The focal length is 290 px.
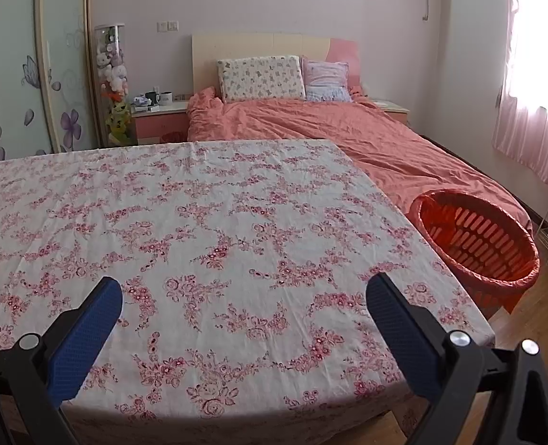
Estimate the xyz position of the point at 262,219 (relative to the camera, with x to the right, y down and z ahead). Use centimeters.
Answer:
(-1.7, -0.4, 41.3)

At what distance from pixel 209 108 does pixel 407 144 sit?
4.260 ft

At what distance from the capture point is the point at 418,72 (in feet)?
8.716

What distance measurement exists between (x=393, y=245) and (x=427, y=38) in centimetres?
327.2

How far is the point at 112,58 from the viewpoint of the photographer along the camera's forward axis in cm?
174.1

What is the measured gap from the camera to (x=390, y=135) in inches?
65.84

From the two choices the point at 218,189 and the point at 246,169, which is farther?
the point at 246,169

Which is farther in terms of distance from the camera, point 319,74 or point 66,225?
point 319,74

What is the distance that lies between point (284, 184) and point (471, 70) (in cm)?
299.9

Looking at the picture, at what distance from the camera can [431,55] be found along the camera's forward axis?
2573 mm

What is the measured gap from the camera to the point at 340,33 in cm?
226.0

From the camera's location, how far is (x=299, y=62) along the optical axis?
2.175 meters

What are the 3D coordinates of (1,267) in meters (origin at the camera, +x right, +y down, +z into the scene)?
(-0.355, 0.073, 0.262)

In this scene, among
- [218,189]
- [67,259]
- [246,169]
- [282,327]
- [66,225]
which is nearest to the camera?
[282,327]

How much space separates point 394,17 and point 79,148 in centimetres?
312.3

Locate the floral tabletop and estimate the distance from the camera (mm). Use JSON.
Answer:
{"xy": [199, 227], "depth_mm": 386}

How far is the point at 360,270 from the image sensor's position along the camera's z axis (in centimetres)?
33.8

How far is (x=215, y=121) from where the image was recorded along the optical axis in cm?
159.7
